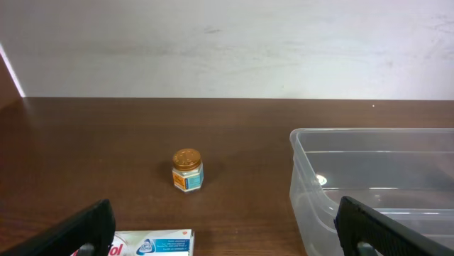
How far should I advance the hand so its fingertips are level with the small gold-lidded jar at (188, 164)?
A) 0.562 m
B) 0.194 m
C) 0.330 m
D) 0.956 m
B)
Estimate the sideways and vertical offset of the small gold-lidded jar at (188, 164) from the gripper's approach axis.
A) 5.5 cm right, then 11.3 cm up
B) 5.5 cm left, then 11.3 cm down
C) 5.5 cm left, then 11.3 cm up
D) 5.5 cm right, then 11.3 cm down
B)
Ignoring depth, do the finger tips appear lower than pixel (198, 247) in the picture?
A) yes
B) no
B)
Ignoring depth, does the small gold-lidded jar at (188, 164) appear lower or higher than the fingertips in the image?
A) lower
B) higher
B)
